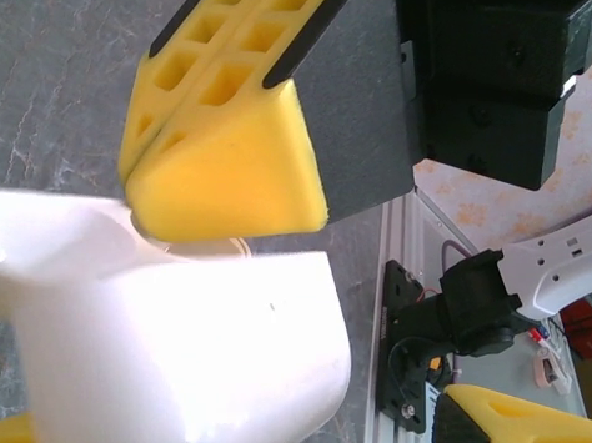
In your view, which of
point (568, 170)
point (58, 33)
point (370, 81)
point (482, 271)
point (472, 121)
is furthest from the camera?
point (568, 170)

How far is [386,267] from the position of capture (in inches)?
23.67

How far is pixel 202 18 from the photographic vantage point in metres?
0.112

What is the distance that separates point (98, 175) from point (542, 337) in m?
0.796

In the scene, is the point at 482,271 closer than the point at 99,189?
No

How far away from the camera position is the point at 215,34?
0.351 feet

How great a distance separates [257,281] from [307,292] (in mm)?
13

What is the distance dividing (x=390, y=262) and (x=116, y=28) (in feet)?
1.291

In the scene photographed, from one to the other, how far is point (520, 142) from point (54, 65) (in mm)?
367

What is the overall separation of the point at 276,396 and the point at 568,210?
830 mm

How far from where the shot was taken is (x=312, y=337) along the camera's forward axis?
7.6cm

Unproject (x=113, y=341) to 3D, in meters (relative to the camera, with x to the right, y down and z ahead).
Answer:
(-0.019, 0.012, 0.050)

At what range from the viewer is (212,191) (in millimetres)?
96

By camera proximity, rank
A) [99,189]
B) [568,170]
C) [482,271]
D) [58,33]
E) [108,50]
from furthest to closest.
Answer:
[568,170]
[482,271]
[108,50]
[58,33]
[99,189]

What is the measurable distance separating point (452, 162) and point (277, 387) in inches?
3.66

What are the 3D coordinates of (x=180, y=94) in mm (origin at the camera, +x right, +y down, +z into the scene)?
(-24, -26, 101)

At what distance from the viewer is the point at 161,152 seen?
0.309 feet

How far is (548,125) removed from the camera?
11.2 cm

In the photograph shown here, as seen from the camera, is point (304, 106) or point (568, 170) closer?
point (304, 106)

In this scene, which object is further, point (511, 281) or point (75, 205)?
point (511, 281)

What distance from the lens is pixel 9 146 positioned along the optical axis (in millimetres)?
318

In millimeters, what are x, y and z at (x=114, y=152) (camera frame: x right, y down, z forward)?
(-141, -53, 380)

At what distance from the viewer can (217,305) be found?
0.201 ft
